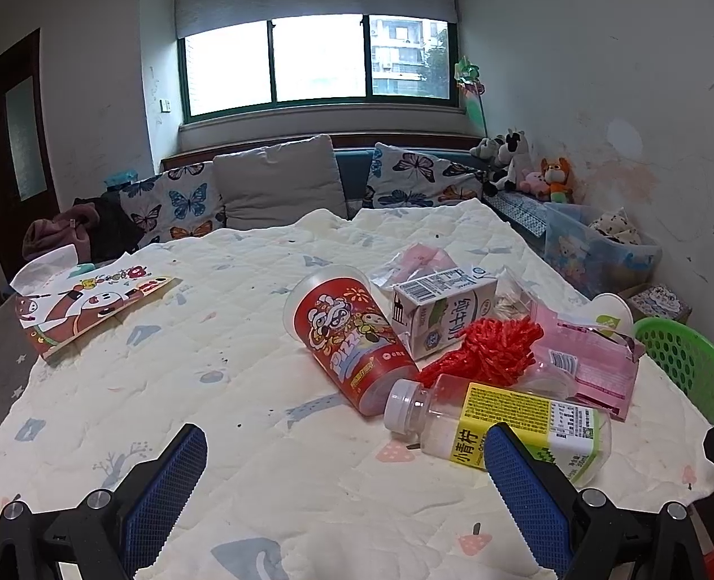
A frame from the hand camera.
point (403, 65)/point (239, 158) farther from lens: point (403, 65)
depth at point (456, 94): 2.33 meters
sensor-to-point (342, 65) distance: 2.18 meters
